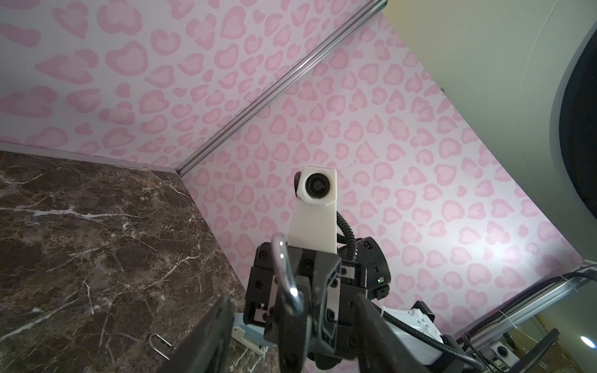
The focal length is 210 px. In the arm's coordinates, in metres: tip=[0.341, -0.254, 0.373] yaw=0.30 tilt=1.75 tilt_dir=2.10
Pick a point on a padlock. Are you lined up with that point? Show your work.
Padlock: pixel (296, 322)
Where the gripper would land if lowered vertically: (288, 307)
Gap right in the image ≈ 0.007 m
Gap up in the image ≈ -0.002 m
Image right, in the arm's axes = (cos(yaw), sin(yaw)) = (cos(0.30), sin(0.30)) = (0.955, 0.296)
Image up, in the arm's axes = (-sin(yaw), cos(yaw)) = (-0.296, 0.955)
Move = gap right × image right + gap up × image up = 0.007 × (0.955, 0.296) + (-0.002) × (-0.296, 0.955) = (0.007, 0.000) m
Target = tip + move = (0.341, -0.254) + (0.007, 0.000) = (0.348, -0.254) m
Length of the move = √(0.007² + 0.000²) = 0.007 m
Lined up (within 0.02 m)? 0.007 < 0.02, so yes
